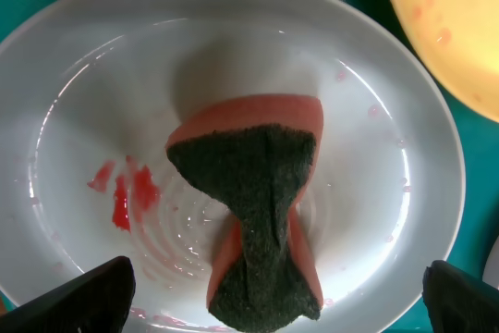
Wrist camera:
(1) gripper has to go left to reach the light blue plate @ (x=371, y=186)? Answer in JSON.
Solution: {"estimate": false}
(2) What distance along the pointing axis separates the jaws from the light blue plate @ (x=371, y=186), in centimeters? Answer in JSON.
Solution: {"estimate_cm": 4.6}
